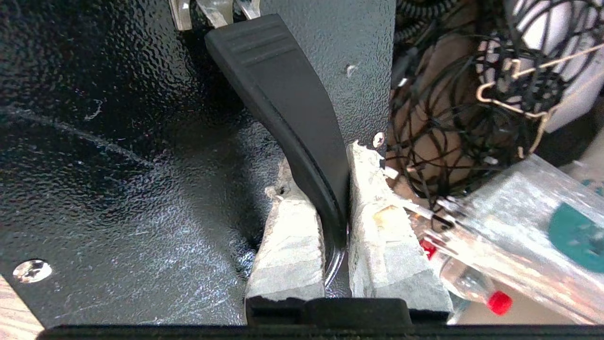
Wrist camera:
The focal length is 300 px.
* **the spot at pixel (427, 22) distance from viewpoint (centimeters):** 48.7
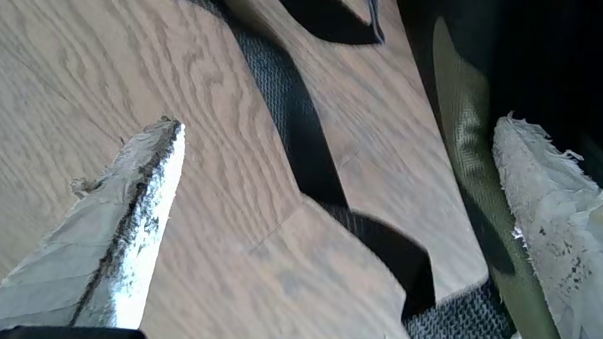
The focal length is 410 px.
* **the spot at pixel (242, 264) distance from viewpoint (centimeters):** 35.9
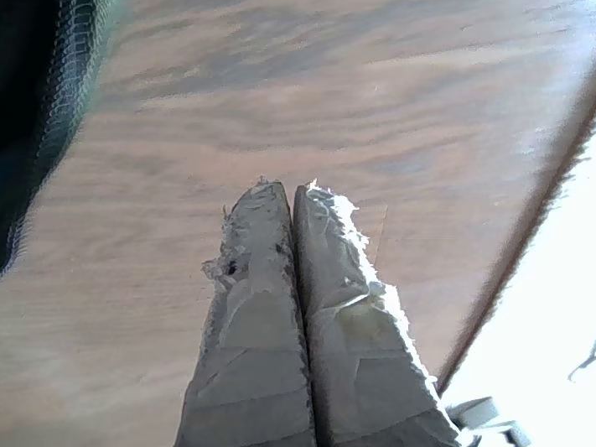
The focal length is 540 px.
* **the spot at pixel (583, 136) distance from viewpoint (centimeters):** 50.8
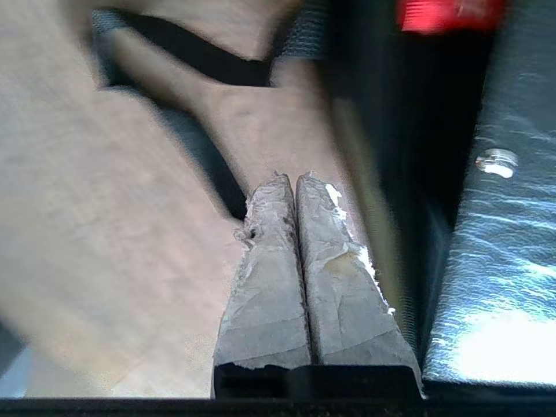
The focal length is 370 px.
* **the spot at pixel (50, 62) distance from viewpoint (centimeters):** 29.3
